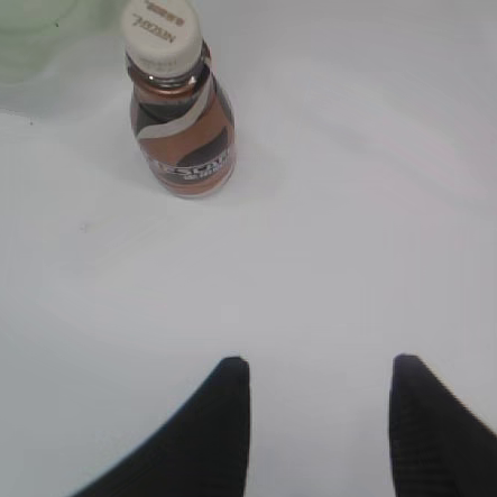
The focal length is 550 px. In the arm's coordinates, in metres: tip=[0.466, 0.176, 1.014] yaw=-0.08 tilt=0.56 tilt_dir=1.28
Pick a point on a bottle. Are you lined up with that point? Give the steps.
Bottle: at (182, 114)
Where the gripper would land: (267, 365)
Error right in the image: about -0.050 m
Error up in the image: about 0.125 m
Image right, in the arm's axes = (cos(yaw), sin(yaw)) = (cos(-0.08), sin(-0.08)) = (0.997, -0.080)
Image up, in the arm's axes = (-sin(yaw), cos(yaw)) = (0.080, 0.997)
Move = error right * image right + error up * image up = -0.050 * (0.997, -0.080) + 0.125 * (0.080, 0.997) = (-0.040, 0.129) m
Goal = tip + move = (0.466, 0.176) + (-0.040, 0.129) = (0.426, 0.305) m
Length of the move = sqrt((-0.040)^2 + 0.129^2) = 0.135 m
Lined up (within 0.02 m)? 0.135 >= 0.02, so no
